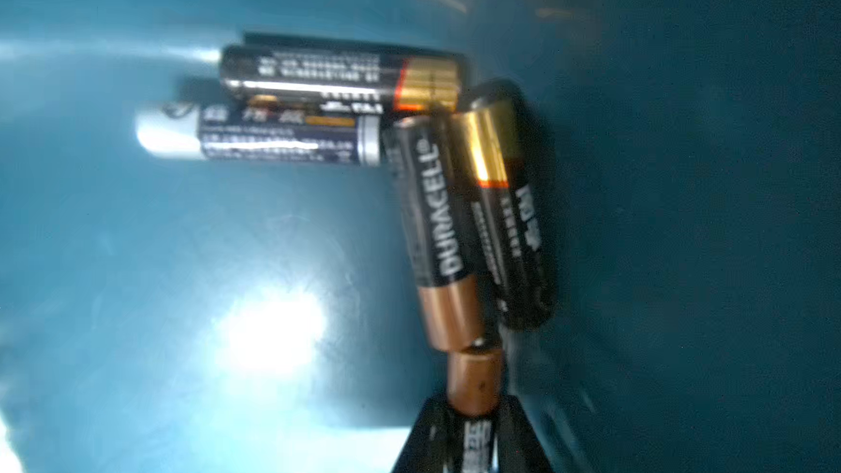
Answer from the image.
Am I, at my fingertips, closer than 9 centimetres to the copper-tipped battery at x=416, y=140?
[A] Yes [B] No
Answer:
[A]
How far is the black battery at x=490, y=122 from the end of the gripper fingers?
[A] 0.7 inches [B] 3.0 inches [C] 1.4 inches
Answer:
[B]
